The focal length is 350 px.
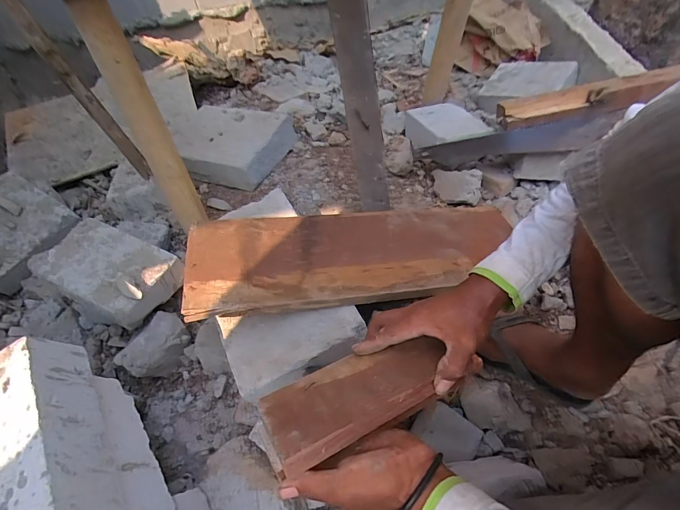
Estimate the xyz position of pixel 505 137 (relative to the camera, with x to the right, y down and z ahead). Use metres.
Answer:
(0.370, -0.263, 0.794)

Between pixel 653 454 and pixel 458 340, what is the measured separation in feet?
1.363

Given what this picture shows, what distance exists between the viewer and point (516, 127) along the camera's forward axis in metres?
0.790

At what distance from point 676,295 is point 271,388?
44.4 centimetres

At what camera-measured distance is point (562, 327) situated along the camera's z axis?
2.096 ft

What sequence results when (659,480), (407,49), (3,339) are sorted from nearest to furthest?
(659,480), (3,339), (407,49)

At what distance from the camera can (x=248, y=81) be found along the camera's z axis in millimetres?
1127

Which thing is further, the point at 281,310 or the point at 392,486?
the point at 281,310

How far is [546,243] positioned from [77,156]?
117.1cm

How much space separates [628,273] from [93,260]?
2.356ft

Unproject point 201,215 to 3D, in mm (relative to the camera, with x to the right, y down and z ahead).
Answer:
(-278, -79, 714)

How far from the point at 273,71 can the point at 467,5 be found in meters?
0.668

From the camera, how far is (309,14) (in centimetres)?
136.1

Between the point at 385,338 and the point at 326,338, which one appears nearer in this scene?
the point at 385,338

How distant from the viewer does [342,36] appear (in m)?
0.536

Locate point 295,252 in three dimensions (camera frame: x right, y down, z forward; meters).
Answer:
(-0.072, -0.005, 0.565)

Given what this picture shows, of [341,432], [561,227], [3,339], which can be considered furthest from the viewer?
[3,339]

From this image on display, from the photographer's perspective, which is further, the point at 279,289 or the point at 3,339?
the point at 3,339

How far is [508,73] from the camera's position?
1.047 meters

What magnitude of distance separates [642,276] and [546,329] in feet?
1.362

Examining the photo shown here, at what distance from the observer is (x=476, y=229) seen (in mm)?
665

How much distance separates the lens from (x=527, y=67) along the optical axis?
103.4 cm

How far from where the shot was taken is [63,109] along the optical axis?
3.504 feet
